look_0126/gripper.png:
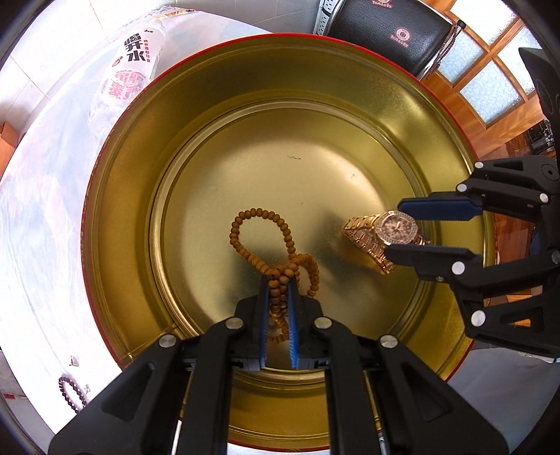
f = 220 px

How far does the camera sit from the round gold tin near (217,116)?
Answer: 16.6 centimeters
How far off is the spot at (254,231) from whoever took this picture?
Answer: 16.3 centimeters
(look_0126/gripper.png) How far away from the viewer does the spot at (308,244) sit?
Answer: 16.5 centimeters
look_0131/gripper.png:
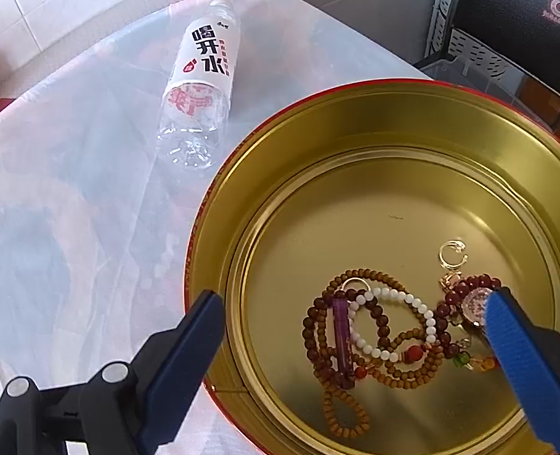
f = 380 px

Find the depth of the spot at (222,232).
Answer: 25.0 centimeters
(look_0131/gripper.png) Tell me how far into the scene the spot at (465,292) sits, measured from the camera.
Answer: 23.7 centimeters
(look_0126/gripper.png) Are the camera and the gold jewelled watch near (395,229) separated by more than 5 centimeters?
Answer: Yes
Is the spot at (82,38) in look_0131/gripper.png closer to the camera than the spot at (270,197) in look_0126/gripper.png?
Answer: No
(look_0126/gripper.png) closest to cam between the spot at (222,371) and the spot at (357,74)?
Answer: The spot at (222,371)
